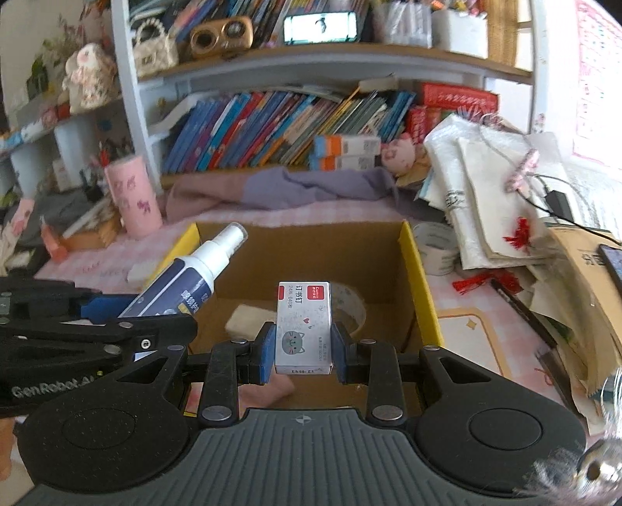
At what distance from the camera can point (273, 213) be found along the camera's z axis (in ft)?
1.85

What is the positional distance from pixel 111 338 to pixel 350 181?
1.802 ft

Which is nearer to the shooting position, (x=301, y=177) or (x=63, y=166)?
(x=301, y=177)

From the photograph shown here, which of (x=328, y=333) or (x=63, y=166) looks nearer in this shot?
(x=328, y=333)

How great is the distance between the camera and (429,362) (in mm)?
76

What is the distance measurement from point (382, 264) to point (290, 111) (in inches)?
18.25

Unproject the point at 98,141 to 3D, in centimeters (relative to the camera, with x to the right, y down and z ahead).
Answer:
(-76.1, -44.1, 82.5)

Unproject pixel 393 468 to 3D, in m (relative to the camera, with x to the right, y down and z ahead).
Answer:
(0.017, 0.037, 0.040)

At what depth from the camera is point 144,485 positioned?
0.03 metres

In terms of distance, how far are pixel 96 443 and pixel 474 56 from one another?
69.2cm

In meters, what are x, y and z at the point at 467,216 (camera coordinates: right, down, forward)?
(0.241, -0.063, 0.370)

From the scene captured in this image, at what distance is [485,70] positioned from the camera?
18.33 inches

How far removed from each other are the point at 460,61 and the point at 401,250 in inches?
18.66

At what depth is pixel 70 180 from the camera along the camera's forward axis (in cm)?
73.6

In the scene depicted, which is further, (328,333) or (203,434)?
(328,333)

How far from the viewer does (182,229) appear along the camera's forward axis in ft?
1.78

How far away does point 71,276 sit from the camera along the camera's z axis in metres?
0.45

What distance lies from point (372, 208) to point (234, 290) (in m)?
0.33

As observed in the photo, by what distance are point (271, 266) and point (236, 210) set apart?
29.4 centimetres

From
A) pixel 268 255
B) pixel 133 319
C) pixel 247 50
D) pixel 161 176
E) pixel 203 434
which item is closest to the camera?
pixel 203 434

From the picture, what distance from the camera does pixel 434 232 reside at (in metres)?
0.41

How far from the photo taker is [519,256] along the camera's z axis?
322mm

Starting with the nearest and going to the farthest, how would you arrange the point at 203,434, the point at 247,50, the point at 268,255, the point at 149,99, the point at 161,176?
1. the point at 203,434
2. the point at 268,255
3. the point at 247,50
4. the point at 149,99
5. the point at 161,176
